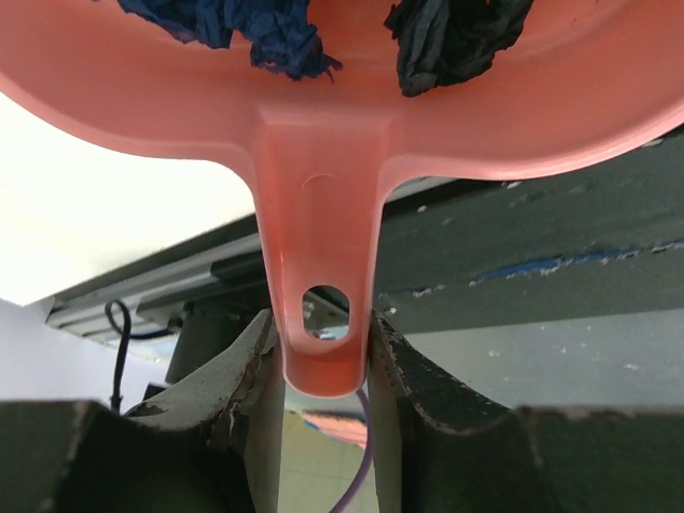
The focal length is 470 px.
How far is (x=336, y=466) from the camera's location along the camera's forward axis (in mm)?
2926

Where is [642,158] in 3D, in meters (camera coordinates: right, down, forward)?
(0.100, -0.032, 0.154)

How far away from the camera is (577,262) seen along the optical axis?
21.0 cm

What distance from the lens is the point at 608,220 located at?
18.3 centimetres

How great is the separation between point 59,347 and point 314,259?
1.842ft

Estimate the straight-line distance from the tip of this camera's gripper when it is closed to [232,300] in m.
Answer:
0.189

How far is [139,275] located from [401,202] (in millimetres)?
216

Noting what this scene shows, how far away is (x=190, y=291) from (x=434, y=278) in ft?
0.591

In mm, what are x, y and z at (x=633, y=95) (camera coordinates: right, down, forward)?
(52, -29, 83)

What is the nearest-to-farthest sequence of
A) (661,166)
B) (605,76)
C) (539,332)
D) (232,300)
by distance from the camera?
1. (605,76)
2. (661,166)
3. (539,332)
4. (232,300)

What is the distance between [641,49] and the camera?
83 millimetres

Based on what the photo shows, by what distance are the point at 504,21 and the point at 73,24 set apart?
0.086 m

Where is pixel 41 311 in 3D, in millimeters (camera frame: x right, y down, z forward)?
(-354, 65, 533)

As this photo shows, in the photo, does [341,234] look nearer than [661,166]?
Yes

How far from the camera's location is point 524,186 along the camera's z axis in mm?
177

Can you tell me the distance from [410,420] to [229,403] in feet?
0.094

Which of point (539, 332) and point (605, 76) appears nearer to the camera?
point (605, 76)

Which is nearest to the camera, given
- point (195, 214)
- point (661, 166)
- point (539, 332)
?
point (661, 166)

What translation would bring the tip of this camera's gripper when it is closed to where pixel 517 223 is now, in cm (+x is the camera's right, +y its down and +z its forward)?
(7.8, -3.5, 4.8)

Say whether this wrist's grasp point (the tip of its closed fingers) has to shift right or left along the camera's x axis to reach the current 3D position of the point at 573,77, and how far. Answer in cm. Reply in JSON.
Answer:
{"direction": "right", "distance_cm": 4.8}

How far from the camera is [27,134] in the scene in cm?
19.6

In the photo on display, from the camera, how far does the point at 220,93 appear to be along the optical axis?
97 millimetres

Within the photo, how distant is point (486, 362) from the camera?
367 mm

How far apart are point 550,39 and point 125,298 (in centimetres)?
37.4

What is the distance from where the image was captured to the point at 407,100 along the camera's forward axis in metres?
0.097

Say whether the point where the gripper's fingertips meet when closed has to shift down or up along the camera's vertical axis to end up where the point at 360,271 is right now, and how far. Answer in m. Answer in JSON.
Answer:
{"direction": "up", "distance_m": 0.018}

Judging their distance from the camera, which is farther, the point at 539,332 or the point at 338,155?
the point at 539,332
